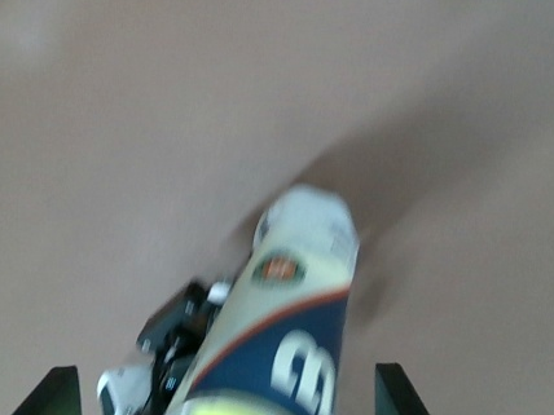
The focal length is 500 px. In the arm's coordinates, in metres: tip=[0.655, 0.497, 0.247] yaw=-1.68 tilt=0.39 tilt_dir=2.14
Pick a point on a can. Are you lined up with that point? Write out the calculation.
Can: pixel (291, 319)
Going straight down, the gripper lands at: (340, 162)
Error right in the picture ~ 0.000 m
Error up in the picture ~ -0.037 m
Picture right, in the arm's axes = (cos(yaw), sin(yaw)) = (cos(-1.68), sin(-1.68)) = (-0.109, -0.994)
Picture up, in the arm's axes = (-sin(yaw), cos(yaw)) = (0.994, -0.109)
Move = error right * picture right + error up * picture up = 0.000 * (-0.109, -0.994) + (-0.037) * (0.994, -0.109) = (-0.037, 0.004) m
Target = tip + move = (0.655, 0.497) + (-0.037, 0.004) = (0.618, 0.501) m
Distance to move = sqrt((-0.037)**2 + 0.004**2) = 0.037 m
Lined up (within 0.02 m)? 0.037 >= 0.02, so no
